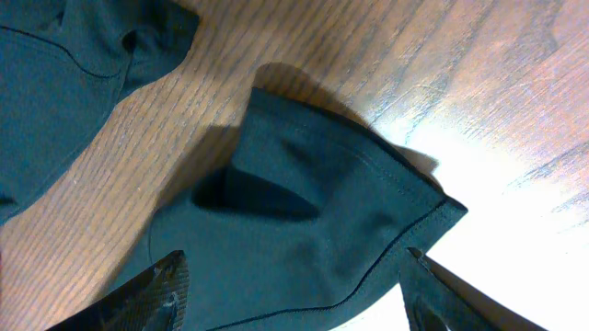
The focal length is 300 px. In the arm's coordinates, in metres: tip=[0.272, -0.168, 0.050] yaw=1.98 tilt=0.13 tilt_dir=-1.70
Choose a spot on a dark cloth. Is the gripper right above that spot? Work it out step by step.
Dark cloth: pixel (295, 225)
Going straight down, the gripper lands at: (300, 220)
Gap right in the image ≈ -0.001 m
Gap up in the image ≈ -0.003 m
Image right, in the arm's axes = (cos(yaw), sin(yaw)) = (cos(1.98), sin(1.98)) = (-0.398, 0.917)
Image up, in the arm's axes = (-sin(yaw), cos(yaw)) = (-0.917, -0.398)
Move = gap right × image right + gap up × image up = -0.001 × (-0.398, 0.917) + (-0.003) × (-0.917, -0.398) = (0.003, 0.000) m
Target = tip + move = (0.272, -0.168) + (0.003, 0.000) = (0.275, -0.168) m
Distance to move = √(0.003² + 0.000²) = 0.003 m
Lined up (within 0.02 m)? 0.003 < 0.02, so yes
